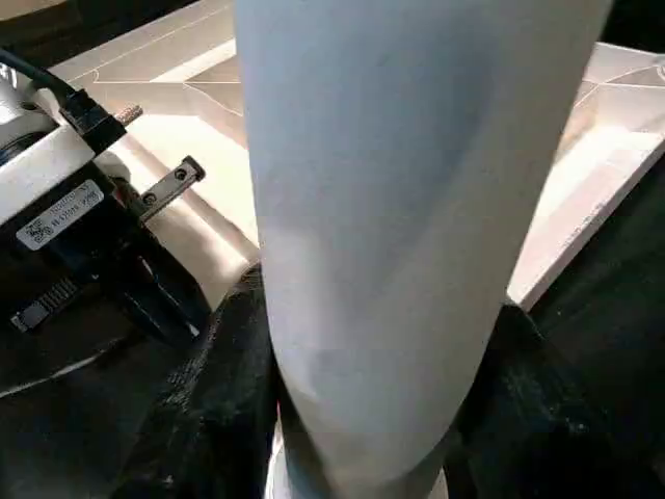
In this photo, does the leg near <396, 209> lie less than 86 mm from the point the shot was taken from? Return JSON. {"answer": true}
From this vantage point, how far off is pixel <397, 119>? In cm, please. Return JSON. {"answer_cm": 4}
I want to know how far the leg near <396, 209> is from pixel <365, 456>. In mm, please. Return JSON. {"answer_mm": 49}
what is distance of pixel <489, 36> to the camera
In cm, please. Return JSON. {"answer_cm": 4}
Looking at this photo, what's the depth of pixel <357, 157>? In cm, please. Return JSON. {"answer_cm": 5}
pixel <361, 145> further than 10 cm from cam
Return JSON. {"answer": false}
